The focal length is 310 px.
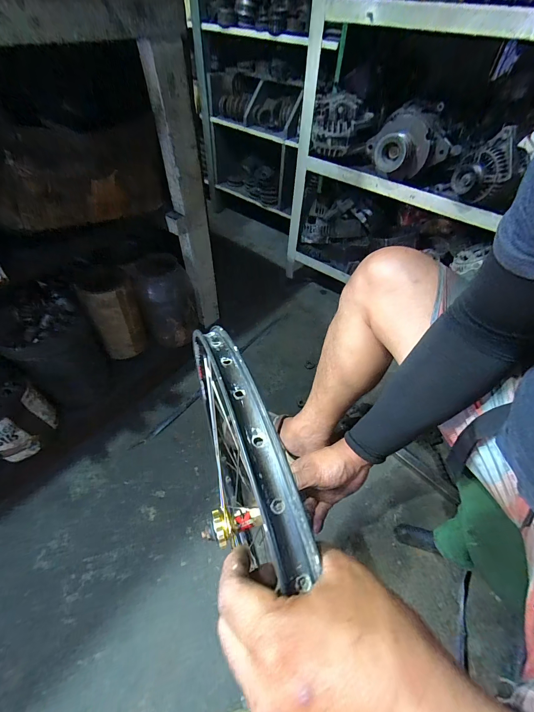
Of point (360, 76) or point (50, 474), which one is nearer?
point (50, 474)

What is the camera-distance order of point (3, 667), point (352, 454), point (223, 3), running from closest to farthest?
point (352, 454)
point (3, 667)
point (223, 3)

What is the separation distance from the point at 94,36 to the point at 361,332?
60.1 centimetres

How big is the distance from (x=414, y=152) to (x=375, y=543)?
0.939 m

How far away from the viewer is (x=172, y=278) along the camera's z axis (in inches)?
31.14

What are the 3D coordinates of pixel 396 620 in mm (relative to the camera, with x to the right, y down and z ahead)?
(67, 137, 159)

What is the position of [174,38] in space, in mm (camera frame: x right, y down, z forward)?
(-153, -525, 508)

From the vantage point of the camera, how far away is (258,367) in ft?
3.270

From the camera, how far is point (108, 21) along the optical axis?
0.445 metres

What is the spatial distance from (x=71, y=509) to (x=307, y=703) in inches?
30.40

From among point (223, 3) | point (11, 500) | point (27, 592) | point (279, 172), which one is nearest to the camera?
point (27, 592)

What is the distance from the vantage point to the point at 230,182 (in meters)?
1.515

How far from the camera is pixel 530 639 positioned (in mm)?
291

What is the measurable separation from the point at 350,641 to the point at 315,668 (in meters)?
0.020

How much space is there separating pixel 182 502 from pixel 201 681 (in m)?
0.305

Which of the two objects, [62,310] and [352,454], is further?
[62,310]

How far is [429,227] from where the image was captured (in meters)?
1.009

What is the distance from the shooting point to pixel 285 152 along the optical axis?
1.224 meters

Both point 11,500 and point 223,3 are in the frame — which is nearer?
point 11,500

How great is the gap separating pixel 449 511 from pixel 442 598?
17.9 centimetres

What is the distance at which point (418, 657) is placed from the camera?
14.5 centimetres

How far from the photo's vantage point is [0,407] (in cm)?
59.5

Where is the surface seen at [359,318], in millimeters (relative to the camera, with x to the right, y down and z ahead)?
(162, -66, 536)
